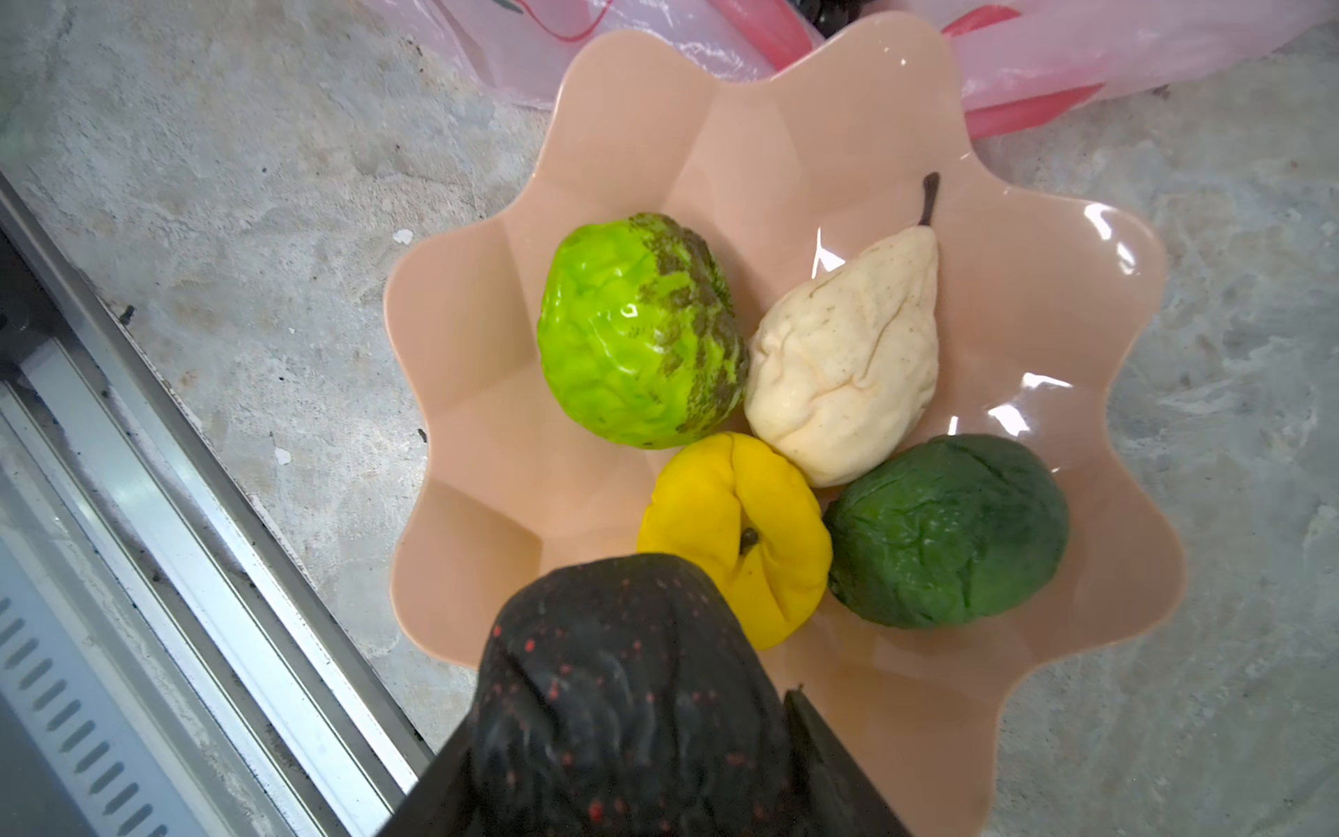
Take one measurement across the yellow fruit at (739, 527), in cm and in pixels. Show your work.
Real size ≈ 6.3 cm
Opposite edges: (665, 467), (821, 595)
Apparent size = sqrt((821 - 665)^2 + (595 - 467)^2) = 202 px
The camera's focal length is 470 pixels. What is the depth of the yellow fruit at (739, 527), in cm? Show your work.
Depth = focal length * real size / apparent size = 470 * 6.3 / 202 = 14.7 cm
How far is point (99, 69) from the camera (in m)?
0.23
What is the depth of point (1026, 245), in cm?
16.0
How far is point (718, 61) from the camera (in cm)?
16.5
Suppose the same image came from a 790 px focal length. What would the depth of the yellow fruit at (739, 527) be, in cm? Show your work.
Depth = focal length * real size / apparent size = 790 * 6.3 / 202 = 24.6 cm
